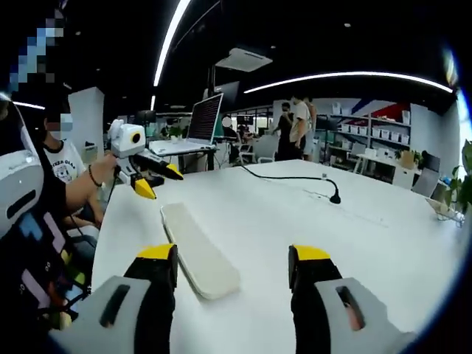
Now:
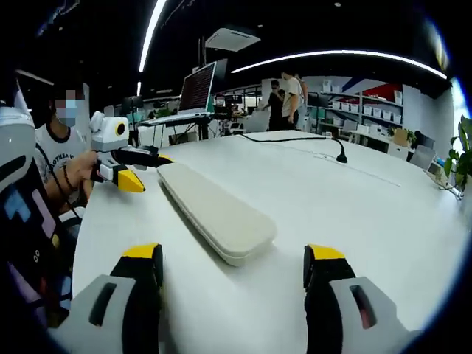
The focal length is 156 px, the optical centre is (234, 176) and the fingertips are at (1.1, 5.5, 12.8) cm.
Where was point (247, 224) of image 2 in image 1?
[216, 272]
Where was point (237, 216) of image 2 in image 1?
[211, 265]
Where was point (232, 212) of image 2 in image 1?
[208, 261]
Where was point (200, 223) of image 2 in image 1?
[184, 264]
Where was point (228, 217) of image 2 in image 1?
[204, 265]
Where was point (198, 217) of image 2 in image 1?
[183, 260]
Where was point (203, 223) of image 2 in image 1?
[186, 266]
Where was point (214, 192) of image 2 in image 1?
[199, 241]
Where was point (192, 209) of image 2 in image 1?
[180, 251]
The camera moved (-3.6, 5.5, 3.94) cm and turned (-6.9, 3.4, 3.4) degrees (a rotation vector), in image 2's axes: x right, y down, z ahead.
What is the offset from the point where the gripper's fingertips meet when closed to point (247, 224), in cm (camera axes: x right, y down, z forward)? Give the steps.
In image 1: (216, 272)
Lens distortion: noticeable, but triangulation still works here
Corrected for the turn = (216, 272) rotated by (6.9, -3.4, -3.4) degrees = (213, 249)
Disparity in x = 213 - 247 = -34 px
Pixels from centre = 213 - 234 = -21 px
Depth = (focal length * move right - pixels from centre * move ahead) / disparity = (156 * (-3.6) - (-21) * 3.94) / (-34) = (-561.6 - (-82.74)) / (-34) = -478.86 / (-34) = 14.1 cm
Right of the camera = (x - centre x) * depth / focal length = (247 - 234) * 14.1 / 156 = 1.2 cm
Down from the camera = (y - centre y) * depth / focal length = (224 - 176) * 14.1 / 156 = 4.3 cm
From the fingertips = (right, down, depth) - fingertips = (1.2, 4.3, 14.1) - (1.1, 5.5, 12.8) = (0.1, -1.2, 1.3) cm
Is that point where the fingertips would close? maybe
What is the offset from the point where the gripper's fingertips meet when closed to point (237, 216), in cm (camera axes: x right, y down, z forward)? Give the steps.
In image 1: (211, 265)
Lens distortion: too large to triangulate
Depth by eye ~ 14.2 cm
Right of the camera = (x - centre x) * depth / focal length = (237 - 234) * 14.2 / 156 = 0.3 cm
Down from the camera = (y - centre y) * depth / focal length = (216 - 176) * 14.2 / 156 = 3.6 cm
From the fingertips = (right, down, depth) - fingertips = (0.3, 3.6, 14.2) - (1.1, 5.5, 12.8) = (-0.8, -1.9, 1.4) cm
Is that point where the fingertips would close? no
